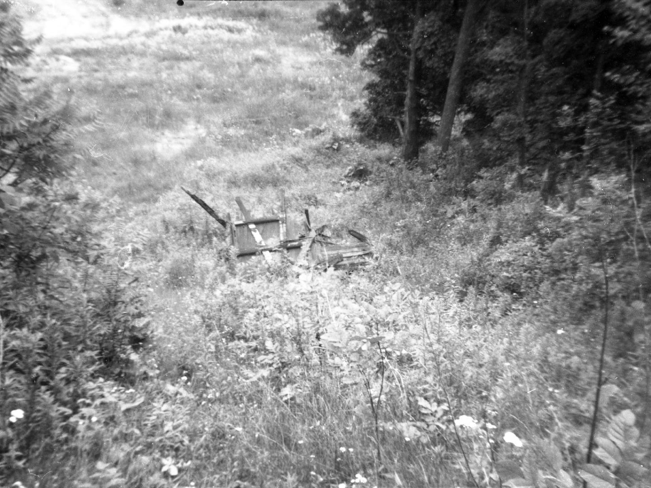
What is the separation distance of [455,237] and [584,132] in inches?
113

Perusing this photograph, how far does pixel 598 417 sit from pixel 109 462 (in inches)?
106

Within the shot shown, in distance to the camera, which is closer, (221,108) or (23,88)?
(23,88)

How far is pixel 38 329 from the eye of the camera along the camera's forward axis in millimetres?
3567

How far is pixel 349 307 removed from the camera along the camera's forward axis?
4729mm

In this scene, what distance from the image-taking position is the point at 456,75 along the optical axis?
500 inches

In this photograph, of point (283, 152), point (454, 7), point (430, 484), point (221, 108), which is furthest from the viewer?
point (221, 108)

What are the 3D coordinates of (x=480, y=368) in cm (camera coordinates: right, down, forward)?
(122, 98, 342)

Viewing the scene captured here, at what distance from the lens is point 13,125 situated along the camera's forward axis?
2976 millimetres

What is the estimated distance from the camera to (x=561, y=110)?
305 inches

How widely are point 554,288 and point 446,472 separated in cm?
330

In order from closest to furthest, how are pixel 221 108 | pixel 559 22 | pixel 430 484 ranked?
pixel 430 484
pixel 559 22
pixel 221 108

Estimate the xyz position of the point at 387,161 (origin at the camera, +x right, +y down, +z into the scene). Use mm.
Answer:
(2362, -3162, 16738)

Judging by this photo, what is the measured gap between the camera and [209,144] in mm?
21020

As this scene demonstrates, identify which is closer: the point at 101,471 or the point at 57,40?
the point at 101,471

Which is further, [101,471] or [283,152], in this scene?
[283,152]

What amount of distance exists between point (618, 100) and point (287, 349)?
19.0 ft

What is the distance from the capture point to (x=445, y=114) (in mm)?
13224

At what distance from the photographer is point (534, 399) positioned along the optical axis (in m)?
2.71

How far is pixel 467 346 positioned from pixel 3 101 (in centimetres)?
394

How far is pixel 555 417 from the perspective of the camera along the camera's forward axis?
220 cm

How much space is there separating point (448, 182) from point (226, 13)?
25.4 m

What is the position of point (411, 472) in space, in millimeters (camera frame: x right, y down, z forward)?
(460, 1226, 2347)
